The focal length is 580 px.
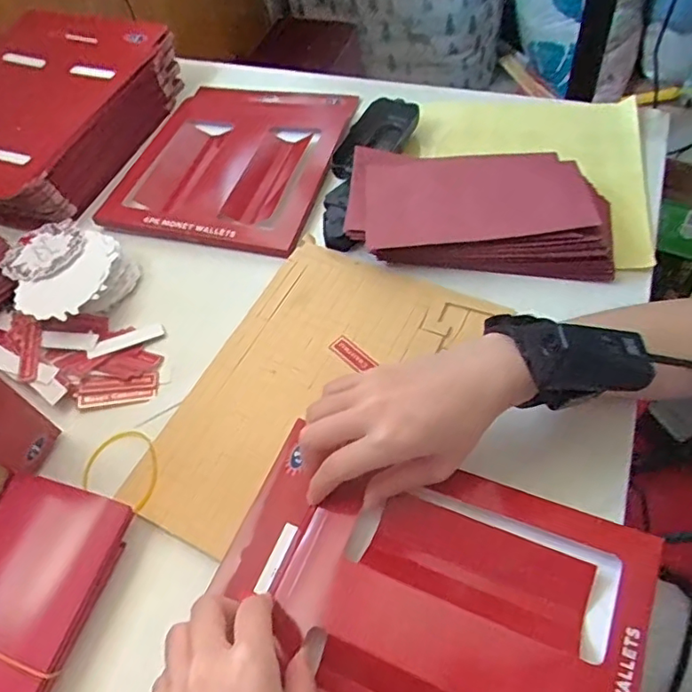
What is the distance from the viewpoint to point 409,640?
0.312 metres

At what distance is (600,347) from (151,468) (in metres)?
0.299

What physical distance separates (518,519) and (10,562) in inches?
12.20

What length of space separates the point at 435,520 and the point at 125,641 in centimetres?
19.7

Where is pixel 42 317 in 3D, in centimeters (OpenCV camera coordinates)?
(-23.8, -2.2, 45.5)

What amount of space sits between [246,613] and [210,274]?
1.001 feet

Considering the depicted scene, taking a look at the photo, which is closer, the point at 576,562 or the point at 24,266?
the point at 576,562

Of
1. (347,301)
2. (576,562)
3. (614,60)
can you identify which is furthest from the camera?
(614,60)

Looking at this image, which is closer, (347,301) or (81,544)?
(81,544)

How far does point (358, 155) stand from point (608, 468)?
323 millimetres

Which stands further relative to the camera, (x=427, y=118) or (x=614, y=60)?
(x=614, y=60)

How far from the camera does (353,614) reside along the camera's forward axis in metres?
0.321

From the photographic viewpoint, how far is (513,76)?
1.433m

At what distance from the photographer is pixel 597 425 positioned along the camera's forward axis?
0.391 metres

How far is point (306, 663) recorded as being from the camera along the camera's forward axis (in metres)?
0.306

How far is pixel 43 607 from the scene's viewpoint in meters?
0.342

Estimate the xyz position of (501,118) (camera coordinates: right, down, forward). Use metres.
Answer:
(0.160, -0.234, 0.596)

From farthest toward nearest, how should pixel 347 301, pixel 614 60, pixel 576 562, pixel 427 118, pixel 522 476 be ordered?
1. pixel 614 60
2. pixel 427 118
3. pixel 347 301
4. pixel 522 476
5. pixel 576 562

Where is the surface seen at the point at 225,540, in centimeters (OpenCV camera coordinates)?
(-7.8, 12.5, 37.4)

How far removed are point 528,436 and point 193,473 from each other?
0.232m

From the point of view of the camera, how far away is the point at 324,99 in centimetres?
63.6

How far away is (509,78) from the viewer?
4.683 feet

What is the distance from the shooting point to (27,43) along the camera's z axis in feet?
2.073
